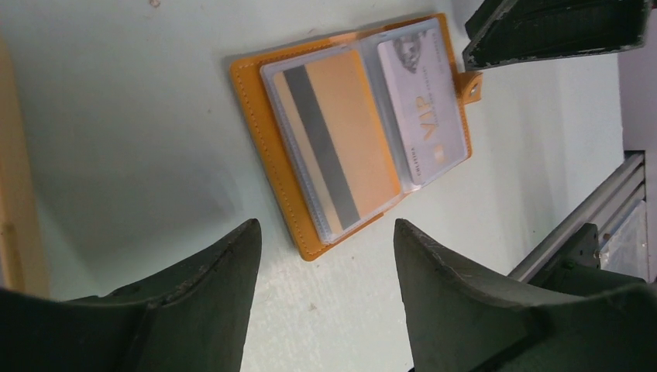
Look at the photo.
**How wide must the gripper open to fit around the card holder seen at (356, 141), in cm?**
9.8

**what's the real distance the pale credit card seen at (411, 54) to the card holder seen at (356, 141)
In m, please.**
0.066

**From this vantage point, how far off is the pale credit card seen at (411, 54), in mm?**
196

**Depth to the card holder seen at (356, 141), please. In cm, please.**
18.0

